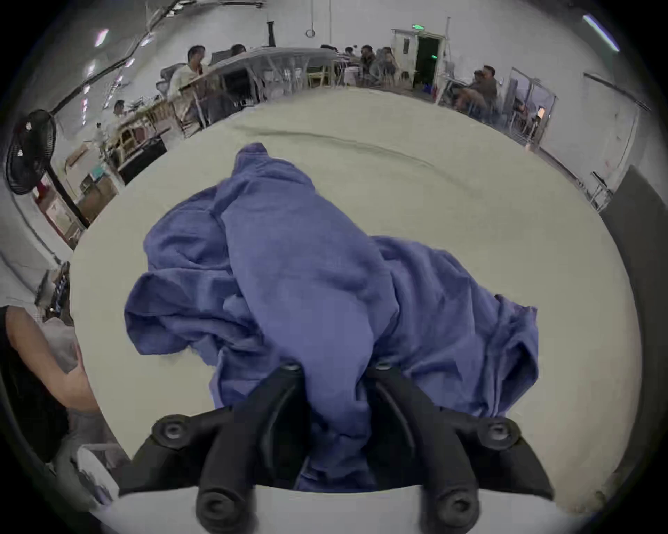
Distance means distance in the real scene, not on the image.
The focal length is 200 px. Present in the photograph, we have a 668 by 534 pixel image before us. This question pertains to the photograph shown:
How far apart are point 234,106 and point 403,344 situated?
232.6 cm

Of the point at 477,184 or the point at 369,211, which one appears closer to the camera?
the point at 369,211

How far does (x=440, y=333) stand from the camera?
0.488ft

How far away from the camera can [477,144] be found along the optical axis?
39.9cm

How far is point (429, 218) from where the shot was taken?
20.9 centimetres

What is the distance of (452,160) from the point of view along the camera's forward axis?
0.303 m

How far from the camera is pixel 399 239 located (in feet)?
0.618

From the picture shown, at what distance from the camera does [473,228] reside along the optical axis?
0.670 ft

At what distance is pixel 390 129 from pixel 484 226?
31.6 cm

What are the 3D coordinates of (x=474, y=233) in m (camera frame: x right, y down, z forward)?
(0.170, -0.042, 0.200)

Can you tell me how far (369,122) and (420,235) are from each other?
369 millimetres

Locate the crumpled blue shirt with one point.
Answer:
(310, 288)

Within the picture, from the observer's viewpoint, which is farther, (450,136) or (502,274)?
(450,136)

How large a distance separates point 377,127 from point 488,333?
1.476ft

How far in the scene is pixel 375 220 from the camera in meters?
0.203

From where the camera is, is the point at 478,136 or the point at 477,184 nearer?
the point at 477,184

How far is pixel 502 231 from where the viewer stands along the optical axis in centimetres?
20.6

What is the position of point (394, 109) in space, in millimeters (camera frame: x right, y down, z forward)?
(201, -533, 508)
